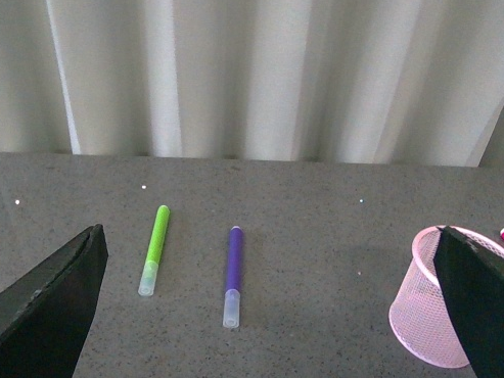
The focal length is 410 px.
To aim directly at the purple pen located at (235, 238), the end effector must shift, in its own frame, down.
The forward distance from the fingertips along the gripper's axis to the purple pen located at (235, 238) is 30 cm.
